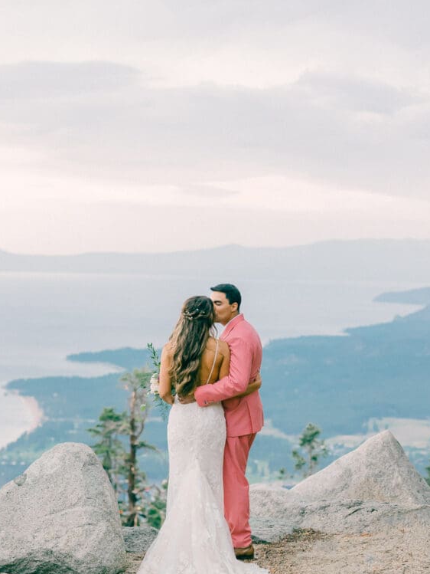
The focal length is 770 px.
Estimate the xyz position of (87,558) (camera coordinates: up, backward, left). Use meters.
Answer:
(-3.14, -8.77, 1.47)

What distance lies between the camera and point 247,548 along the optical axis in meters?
9.30

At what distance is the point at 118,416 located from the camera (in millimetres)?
35955

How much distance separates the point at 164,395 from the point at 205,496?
127cm

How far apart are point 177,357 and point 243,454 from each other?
1.60m

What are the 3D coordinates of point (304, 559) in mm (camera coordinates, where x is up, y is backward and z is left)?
(-3426, -9585, -1133)

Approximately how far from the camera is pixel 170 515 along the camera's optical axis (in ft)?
29.0

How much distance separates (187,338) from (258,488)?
522 cm

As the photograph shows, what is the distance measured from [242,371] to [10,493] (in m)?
3.34

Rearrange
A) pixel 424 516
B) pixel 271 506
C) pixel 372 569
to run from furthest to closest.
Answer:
pixel 271 506, pixel 424 516, pixel 372 569

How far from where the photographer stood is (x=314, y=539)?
1052cm

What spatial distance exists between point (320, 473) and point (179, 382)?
6.75m

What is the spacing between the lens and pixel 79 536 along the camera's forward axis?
29.3ft

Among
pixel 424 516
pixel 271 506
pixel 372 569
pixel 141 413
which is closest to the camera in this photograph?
pixel 372 569

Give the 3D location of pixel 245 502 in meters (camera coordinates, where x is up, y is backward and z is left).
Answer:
(-2.63, -9.30, -0.37)

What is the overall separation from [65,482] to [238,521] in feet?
7.23

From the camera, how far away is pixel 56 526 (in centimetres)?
907

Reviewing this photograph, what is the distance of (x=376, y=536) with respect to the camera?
10140 mm

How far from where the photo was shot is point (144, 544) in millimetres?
10465

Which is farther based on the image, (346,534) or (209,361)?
(346,534)

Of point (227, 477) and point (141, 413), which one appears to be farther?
point (141, 413)

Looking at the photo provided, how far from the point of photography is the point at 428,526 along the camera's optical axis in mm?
10057

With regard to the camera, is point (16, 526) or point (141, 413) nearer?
point (16, 526)
